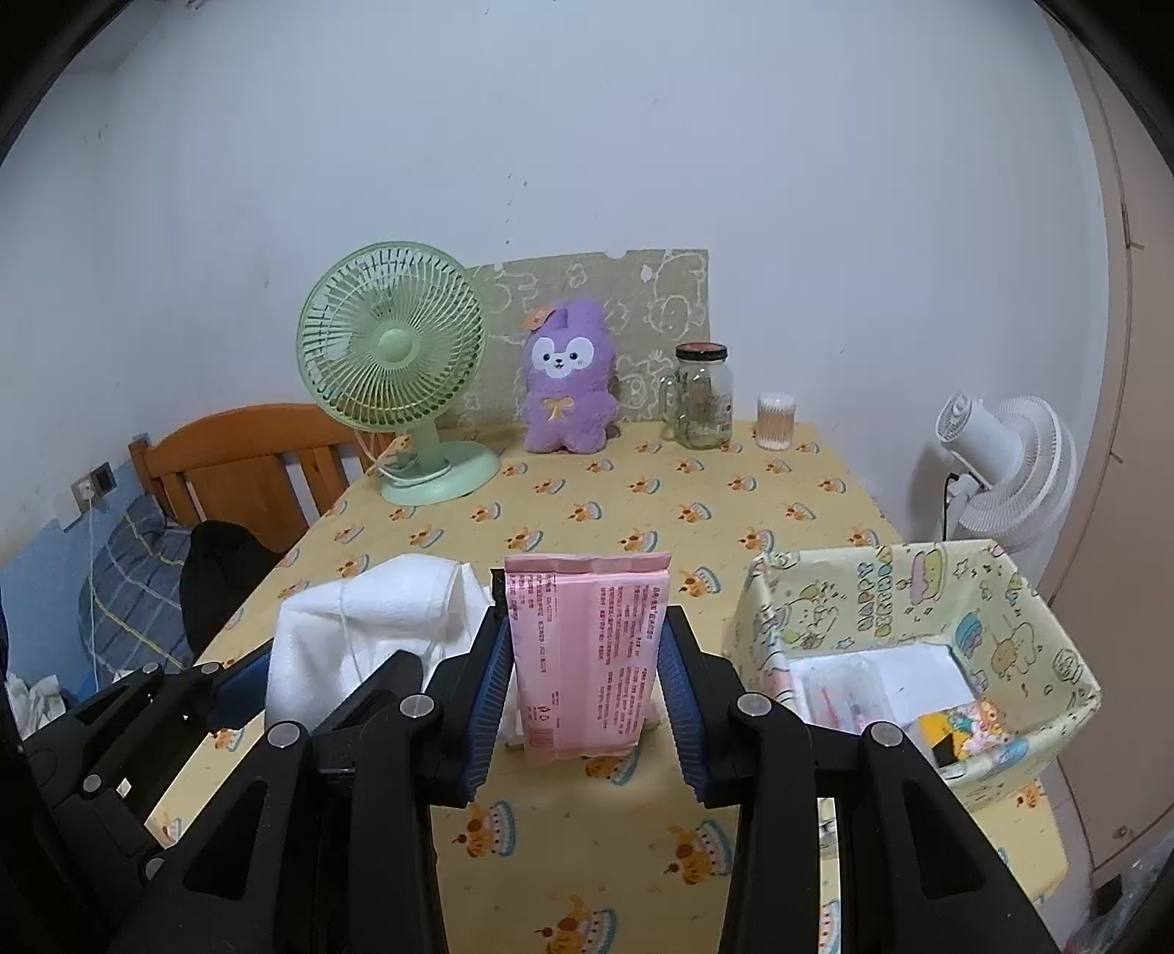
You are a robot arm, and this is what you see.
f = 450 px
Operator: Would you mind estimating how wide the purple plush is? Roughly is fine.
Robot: approximately 119 mm
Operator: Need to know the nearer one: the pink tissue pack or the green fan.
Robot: the pink tissue pack
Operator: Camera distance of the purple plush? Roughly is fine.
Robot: approximately 612 mm
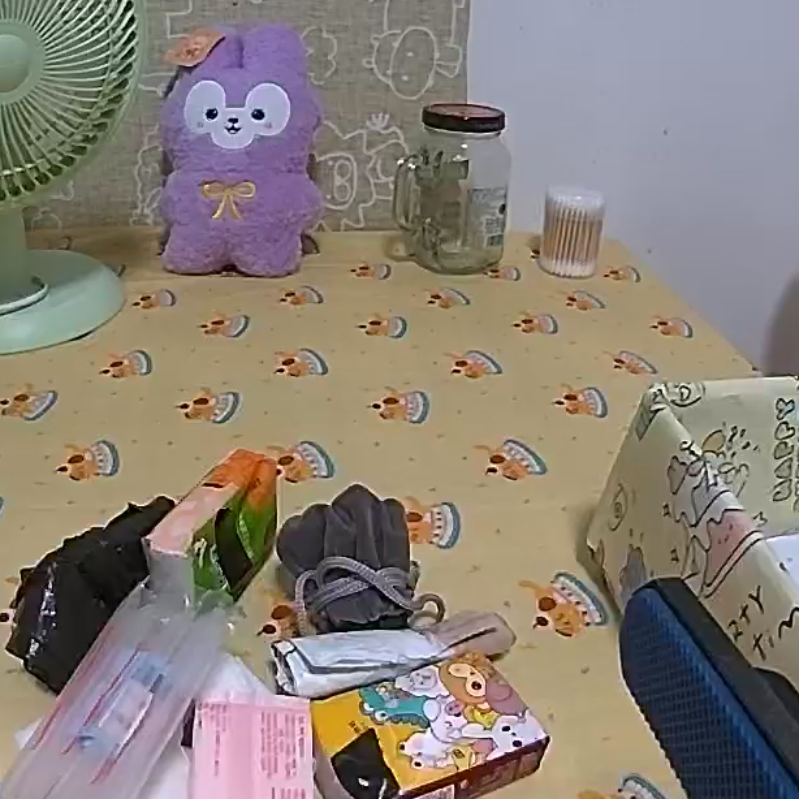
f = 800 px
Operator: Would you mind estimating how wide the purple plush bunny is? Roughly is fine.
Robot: approximately 126 mm
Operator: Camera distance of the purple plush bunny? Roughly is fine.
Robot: approximately 657 mm
